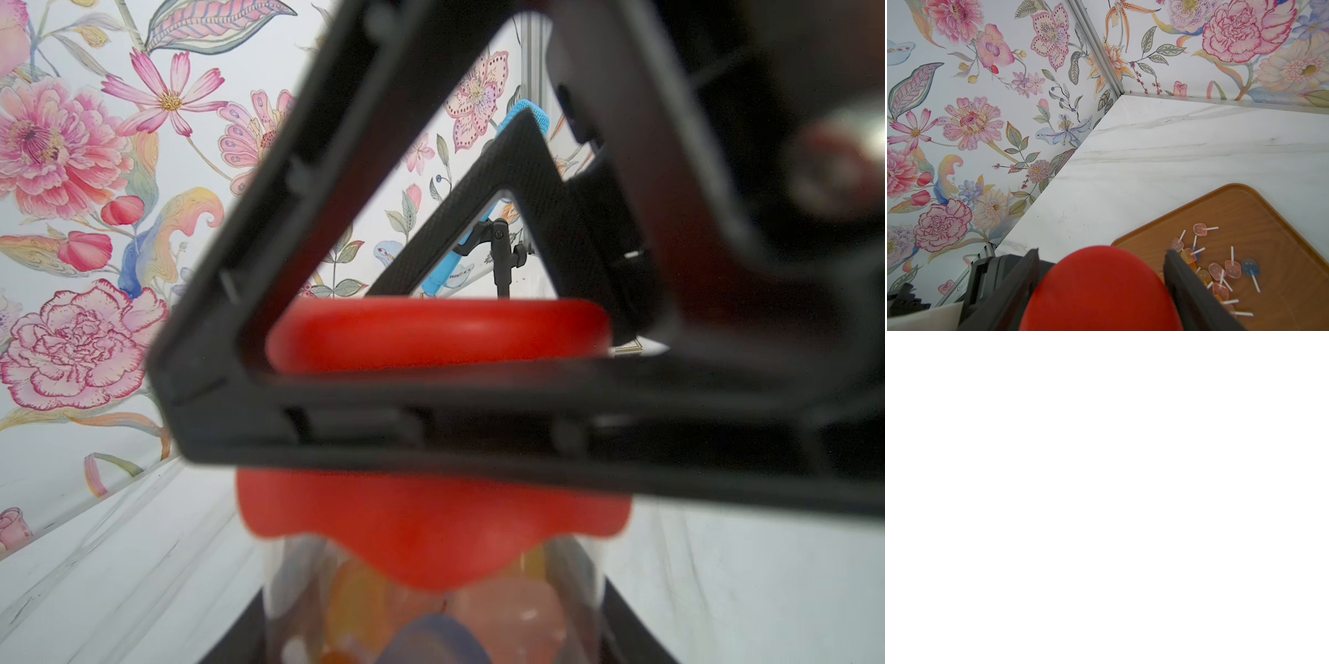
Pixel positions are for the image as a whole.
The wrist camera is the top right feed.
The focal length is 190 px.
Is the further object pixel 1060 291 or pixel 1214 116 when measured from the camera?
pixel 1214 116

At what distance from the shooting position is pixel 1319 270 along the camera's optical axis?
0.260 m

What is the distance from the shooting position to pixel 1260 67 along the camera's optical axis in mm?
404

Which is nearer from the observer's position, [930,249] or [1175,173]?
[1175,173]

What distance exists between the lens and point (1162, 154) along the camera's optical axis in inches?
19.55

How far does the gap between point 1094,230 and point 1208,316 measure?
421mm

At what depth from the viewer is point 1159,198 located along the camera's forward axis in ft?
1.413

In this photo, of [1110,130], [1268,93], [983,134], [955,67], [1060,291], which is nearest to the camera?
[1060,291]

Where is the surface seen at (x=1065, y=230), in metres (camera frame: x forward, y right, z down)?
(0.515, -0.118, 0.166)

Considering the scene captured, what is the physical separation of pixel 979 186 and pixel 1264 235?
0.723 meters

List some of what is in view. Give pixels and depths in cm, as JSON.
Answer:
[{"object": "wooden tray", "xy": [1279, 237], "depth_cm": 29.6}]

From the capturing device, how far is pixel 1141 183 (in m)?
0.476

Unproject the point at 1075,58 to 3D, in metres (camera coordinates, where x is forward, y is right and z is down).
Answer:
(0.664, -0.119, -0.366)

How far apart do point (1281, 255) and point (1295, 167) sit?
15.2cm

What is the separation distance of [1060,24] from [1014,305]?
2.385 ft

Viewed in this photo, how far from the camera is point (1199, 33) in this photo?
430 millimetres

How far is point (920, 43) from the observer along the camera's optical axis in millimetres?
410

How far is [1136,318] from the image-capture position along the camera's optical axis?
0.073m
